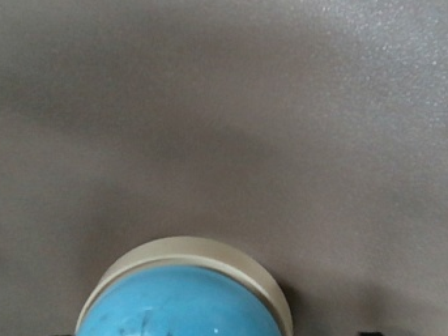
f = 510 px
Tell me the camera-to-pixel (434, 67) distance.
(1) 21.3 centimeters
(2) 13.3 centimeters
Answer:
2
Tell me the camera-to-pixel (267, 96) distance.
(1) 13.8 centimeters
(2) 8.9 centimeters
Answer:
1
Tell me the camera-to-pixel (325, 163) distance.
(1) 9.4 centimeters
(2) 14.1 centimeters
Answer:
2
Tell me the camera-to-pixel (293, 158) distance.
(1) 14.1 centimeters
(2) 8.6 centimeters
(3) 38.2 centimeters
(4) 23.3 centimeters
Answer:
1
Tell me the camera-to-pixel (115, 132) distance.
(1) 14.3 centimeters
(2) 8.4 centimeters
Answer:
1
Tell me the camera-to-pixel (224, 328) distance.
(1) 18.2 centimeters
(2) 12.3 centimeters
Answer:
2
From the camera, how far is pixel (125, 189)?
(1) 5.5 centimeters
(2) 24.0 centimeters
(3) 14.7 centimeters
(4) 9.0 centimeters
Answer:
3
